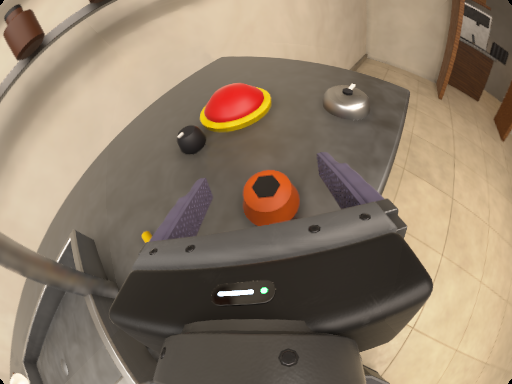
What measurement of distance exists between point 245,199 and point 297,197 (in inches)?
2.46

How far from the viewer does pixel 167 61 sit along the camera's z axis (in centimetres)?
54.0

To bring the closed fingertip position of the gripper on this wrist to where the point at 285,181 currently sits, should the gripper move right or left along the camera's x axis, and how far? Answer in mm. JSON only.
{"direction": "right", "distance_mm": 27}

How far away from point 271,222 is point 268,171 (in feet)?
0.197

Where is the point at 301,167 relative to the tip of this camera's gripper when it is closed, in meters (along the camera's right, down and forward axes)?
(0.057, -0.019, 0.075)

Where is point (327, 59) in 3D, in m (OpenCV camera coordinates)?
(0.666, -1.234, 1.392)

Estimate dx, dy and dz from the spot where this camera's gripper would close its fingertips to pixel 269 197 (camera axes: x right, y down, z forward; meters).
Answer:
(0.008, 0.021, 0.017)

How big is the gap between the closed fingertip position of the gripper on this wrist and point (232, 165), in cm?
11.7

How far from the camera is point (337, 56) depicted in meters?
1.511

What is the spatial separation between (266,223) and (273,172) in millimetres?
60

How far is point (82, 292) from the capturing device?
153 mm

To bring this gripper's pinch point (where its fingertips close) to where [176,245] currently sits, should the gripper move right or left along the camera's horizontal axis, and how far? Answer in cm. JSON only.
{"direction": "left", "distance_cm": 4.2}

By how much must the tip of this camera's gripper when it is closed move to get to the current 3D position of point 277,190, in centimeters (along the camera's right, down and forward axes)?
(1.7, 1.4, 1.9)

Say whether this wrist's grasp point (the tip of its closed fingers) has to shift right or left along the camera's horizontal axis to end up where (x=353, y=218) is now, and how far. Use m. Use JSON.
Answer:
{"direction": "right", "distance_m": 0.031}

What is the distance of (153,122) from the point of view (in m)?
0.451

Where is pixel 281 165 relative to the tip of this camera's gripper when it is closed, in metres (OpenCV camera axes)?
(0.030, -0.022, 0.085)

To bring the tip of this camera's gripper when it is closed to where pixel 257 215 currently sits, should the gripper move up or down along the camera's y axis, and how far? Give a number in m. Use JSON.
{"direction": "down", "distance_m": 0.042}

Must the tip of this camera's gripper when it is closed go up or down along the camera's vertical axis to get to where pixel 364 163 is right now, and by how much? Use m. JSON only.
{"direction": "up", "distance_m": 0.025}

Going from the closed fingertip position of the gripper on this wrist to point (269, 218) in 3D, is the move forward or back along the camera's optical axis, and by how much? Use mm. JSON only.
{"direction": "forward", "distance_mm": 24}

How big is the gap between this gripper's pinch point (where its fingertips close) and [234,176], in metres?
0.101
